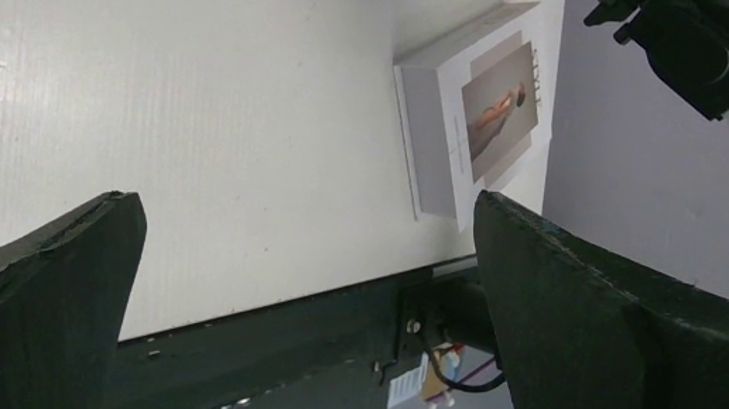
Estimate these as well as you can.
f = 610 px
what's the side-to-side gap from the fingers to the photo book located at (466, 79)
a: right: 137 mm
b: left: 137 mm
-> a
What's the distance to the photo book located at (466, 79) from the camera position?
a: 1569 mm
b: 534 mm
c: 765 mm
d: 1095 mm
-> b
